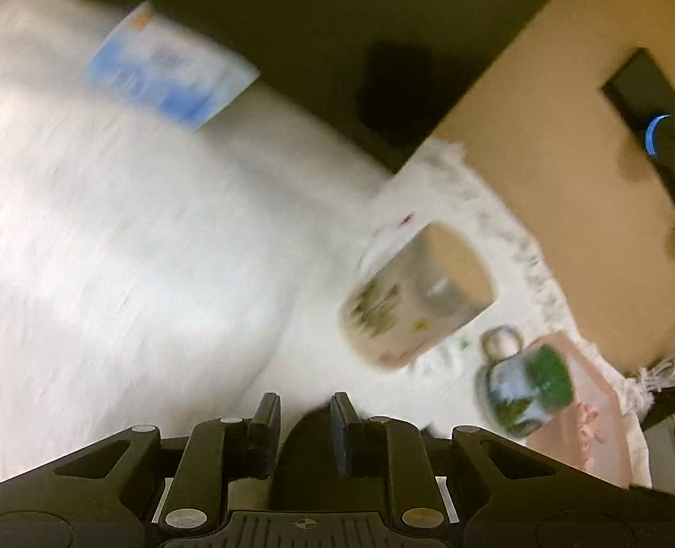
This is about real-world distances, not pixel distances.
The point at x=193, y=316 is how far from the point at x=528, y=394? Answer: approx. 294 mm
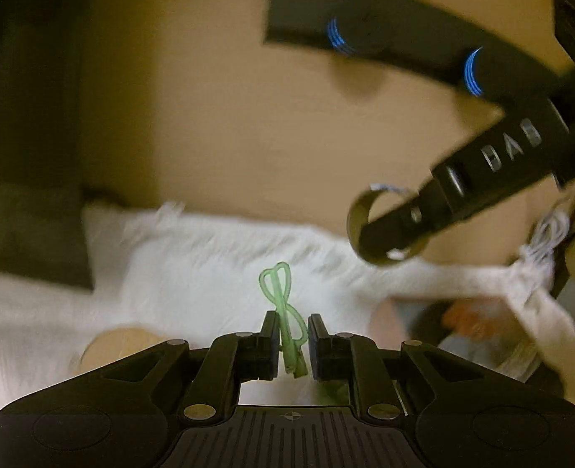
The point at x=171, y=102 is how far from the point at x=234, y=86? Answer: approx. 66 mm
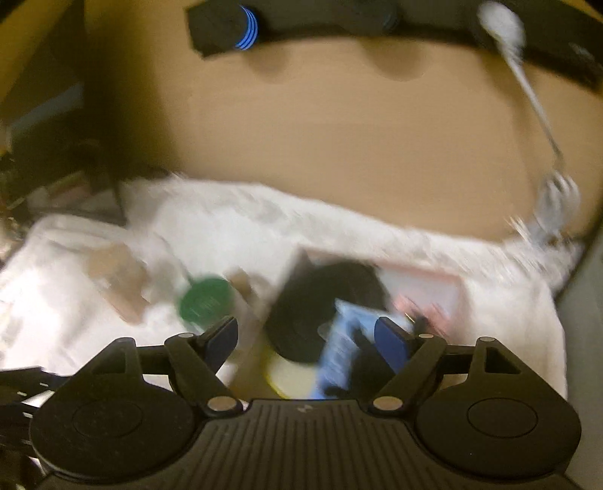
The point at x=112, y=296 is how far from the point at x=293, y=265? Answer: approx. 245 mm
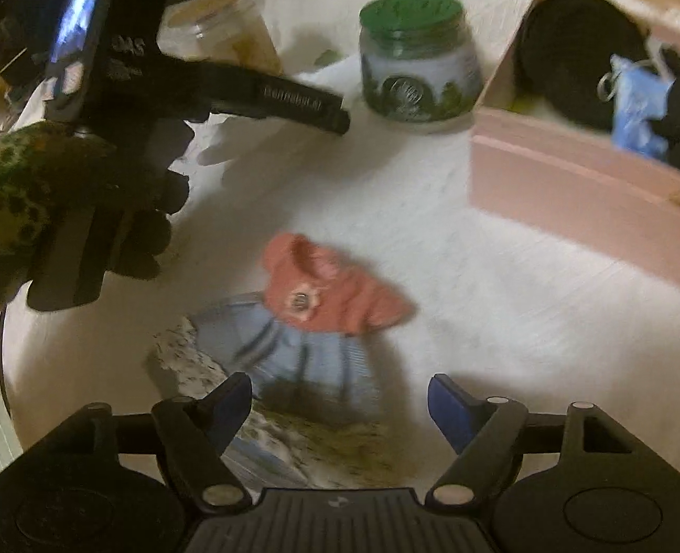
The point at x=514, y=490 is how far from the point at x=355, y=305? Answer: approx. 140 mm
